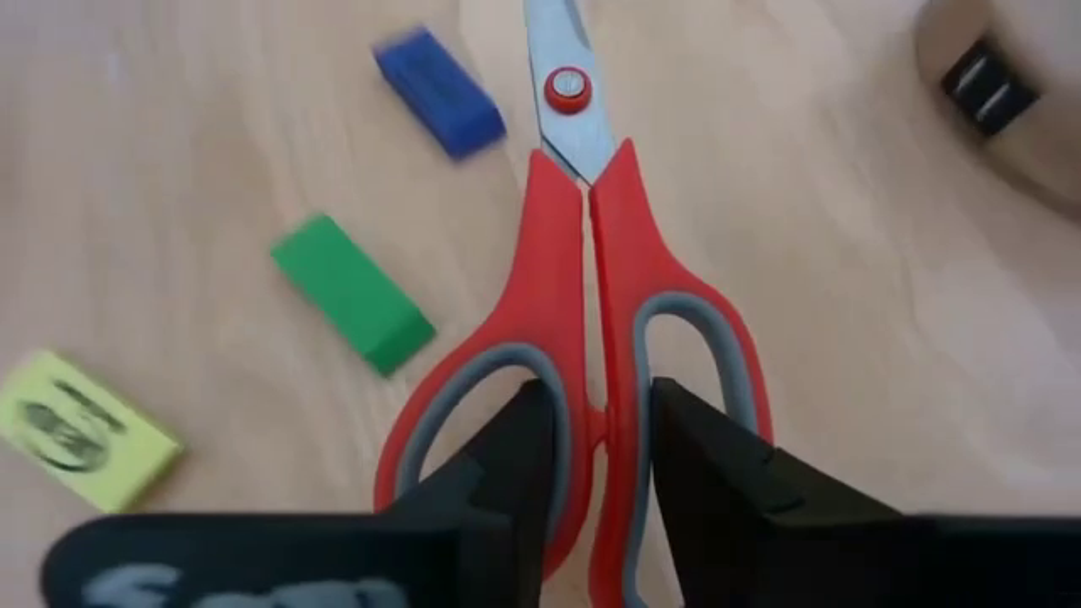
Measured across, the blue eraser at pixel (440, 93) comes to 23 millimeters.
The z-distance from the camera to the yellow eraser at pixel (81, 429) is 126 millimeters.
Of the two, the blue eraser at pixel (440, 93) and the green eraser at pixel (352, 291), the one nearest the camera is the green eraser.
